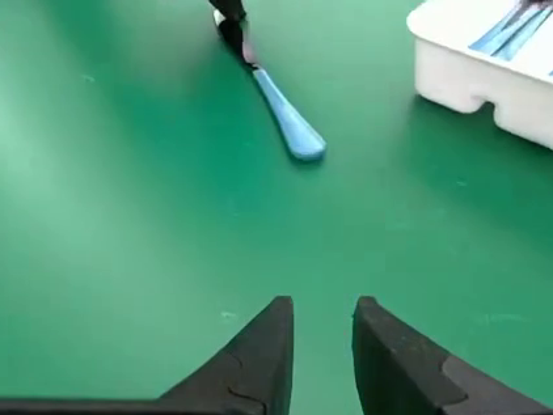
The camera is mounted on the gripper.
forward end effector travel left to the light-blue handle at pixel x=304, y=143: 16.7 cm
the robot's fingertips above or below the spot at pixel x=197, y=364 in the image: above
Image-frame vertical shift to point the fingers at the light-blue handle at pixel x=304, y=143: up
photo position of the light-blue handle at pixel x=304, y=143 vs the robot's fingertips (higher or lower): higher
